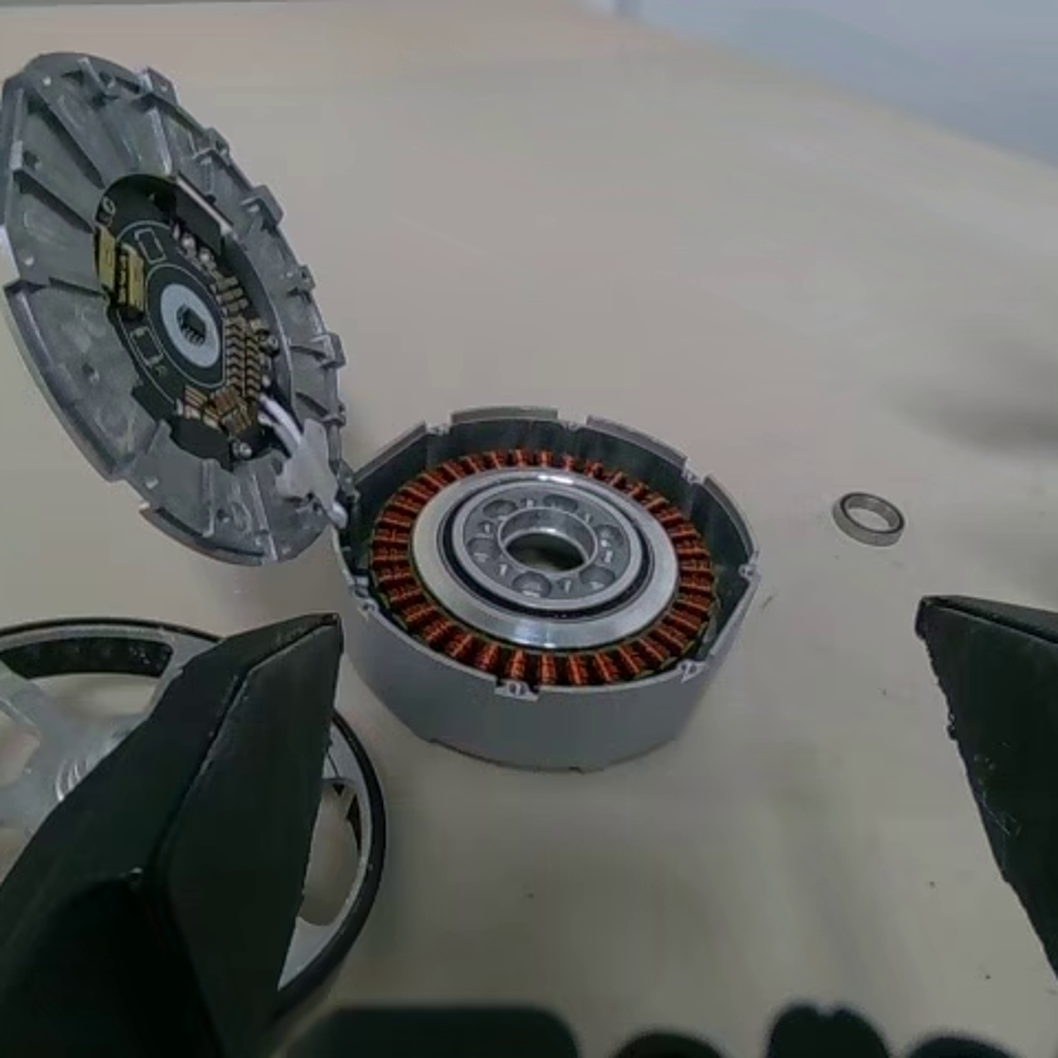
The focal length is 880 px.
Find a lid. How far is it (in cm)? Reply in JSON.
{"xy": [177, 347], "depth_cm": 14.8}
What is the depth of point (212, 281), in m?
0.162
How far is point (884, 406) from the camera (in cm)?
28.8
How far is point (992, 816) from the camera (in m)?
0.089
